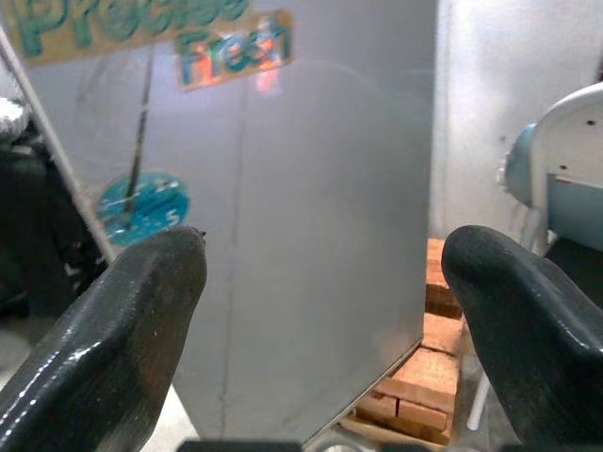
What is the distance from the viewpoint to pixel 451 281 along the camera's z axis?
0.323 ft

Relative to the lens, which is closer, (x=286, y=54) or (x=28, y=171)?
(x=286, y=54)

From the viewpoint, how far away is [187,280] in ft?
0.283

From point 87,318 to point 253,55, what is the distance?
0.346 m

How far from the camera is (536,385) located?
0.068m

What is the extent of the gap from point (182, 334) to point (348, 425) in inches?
35.85

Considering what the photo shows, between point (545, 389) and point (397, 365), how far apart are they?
802 mm

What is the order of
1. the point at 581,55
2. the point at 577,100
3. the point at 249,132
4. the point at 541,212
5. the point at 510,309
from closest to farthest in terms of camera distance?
the point at 510,309 < the point at 249,132 < the point at 577,100 < the point at 541,212 < the point at 581,55

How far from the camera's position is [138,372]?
0.065m

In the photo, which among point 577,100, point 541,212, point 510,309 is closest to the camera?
point 510,309

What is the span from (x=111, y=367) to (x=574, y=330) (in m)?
0.072

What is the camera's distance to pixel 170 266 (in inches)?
3.01

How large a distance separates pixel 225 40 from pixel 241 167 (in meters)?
0.114

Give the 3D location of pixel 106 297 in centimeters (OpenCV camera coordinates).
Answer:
(-3.3, 1.2, 6.4)

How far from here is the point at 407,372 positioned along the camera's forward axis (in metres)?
0.798

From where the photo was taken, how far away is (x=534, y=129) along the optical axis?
0.574m

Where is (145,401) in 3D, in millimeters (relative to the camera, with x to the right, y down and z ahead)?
(-28, 31, 69)

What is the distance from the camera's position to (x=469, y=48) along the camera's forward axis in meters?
0.884

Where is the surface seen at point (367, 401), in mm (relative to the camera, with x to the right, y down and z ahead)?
(142, 390, 857)

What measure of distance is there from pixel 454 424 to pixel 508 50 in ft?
2.807

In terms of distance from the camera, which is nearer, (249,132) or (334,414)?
(249,132)

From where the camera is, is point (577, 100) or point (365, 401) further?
point (365, 401)

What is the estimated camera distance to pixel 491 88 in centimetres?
90.5
